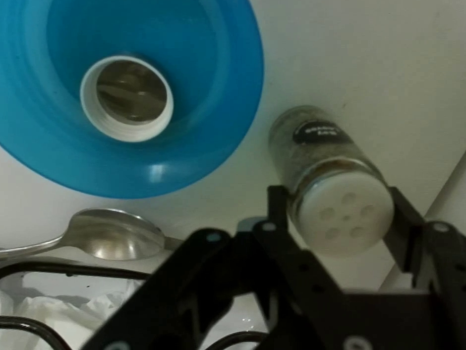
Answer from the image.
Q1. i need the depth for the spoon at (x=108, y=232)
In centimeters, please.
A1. about 21.5 cm

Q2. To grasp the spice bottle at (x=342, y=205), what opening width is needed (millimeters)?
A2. about 37 mm

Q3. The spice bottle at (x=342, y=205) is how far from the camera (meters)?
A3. about 0.145 m

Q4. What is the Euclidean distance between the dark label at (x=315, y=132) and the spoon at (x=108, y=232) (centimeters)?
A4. about 13.4 cm

